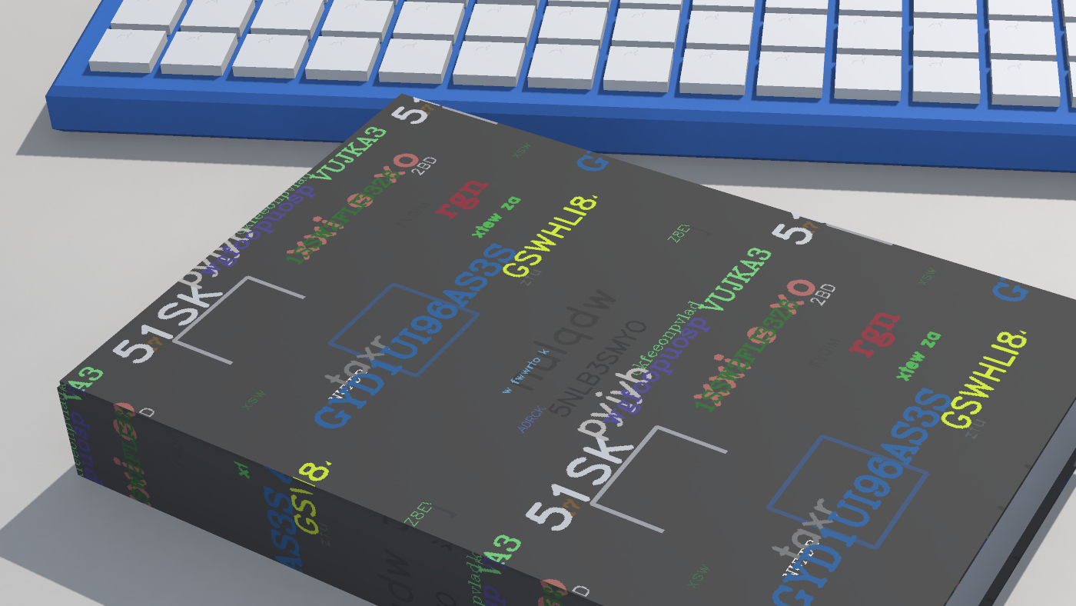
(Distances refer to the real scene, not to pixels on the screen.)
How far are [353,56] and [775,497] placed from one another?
199 millimetres

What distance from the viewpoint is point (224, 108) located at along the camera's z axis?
0.542 metres

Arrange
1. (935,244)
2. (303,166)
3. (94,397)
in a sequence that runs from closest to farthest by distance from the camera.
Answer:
(94,397) < (935,244) < (303,166)

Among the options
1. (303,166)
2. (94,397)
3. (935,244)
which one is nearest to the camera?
(94,397)

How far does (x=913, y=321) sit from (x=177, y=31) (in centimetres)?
22.3

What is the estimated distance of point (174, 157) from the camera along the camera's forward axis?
1.784 feet

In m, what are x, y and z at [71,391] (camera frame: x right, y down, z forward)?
(-0.095, 0.018, 0.434)

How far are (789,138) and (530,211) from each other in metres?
0.082

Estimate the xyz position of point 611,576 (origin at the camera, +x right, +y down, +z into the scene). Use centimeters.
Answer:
(1.3, 4.9, 38.5)

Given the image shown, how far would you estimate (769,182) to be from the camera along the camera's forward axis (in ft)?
1.716

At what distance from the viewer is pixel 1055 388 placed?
0.420 metres

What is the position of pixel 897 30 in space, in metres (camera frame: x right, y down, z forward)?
(0.091, -0.069, 0.544)

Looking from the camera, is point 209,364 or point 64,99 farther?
point 64,99

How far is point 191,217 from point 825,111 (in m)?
0.156

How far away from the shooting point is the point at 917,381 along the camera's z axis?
423 mm

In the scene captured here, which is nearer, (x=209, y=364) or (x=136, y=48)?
(x=209, y=364)

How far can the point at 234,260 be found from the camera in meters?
0.465

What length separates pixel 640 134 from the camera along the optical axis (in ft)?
1.735

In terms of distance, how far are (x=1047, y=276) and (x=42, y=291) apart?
233mm

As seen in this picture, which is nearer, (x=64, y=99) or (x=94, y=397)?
(x=94, y=397)

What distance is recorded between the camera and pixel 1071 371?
1.391 feet

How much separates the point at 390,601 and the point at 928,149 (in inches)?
7.43

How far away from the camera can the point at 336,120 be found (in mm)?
539
